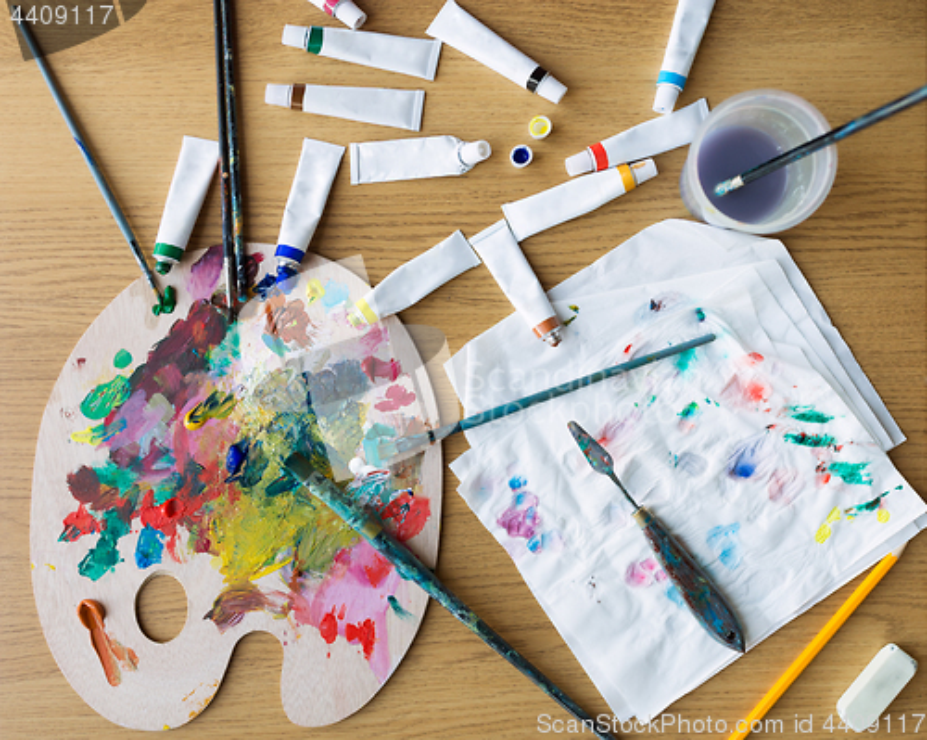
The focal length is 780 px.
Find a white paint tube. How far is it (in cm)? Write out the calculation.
Location: (353, 102)
Endpoints: (266, 93), (419, 110)
Apparent size = √((419 − 266)² + (110 − 93)²) = 154 px
Actual size ≈ 9.5 cm
Distance = focal length × actual size / apparent size = 780 × 9.5 / 154 = 48.1 cm
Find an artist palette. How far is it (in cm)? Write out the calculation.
Location: (228, 494)
Endpoints: (165, 727), (306, 260)
Apparent size = √((306 − 165)² + (727 − 260)²) = 488 px
Actual size ≈ 29.7 cm
Distance = focal length × actual size / apparent size = 780 × 29.7 / 488 = 47.5 cm
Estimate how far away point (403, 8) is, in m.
0.480
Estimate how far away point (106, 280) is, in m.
0.486
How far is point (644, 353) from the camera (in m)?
0.472
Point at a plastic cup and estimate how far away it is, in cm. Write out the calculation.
Location: (787, 138)
Endpoints: (688, 208), (825, 119)
Apparent size = √((825 − 688)² + (208 − 119)²) = 163 px
Actual size ≈ 9.4 cm
Distance = focal length × actual size / apparent size = 780 × 9.4 / 163 = 45.0 cm
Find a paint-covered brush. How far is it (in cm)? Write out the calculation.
Location: (520, 405)
Endpoints: (368, 460), (712, 334)
Apparent size = √((712 − 368)² + (460 − 334)²) = 366 px
Actual size ≈ 22.0 cm
Distance = focal length × actual size / apparent size = 780 × 22.0 / 366 = 46.9 cm
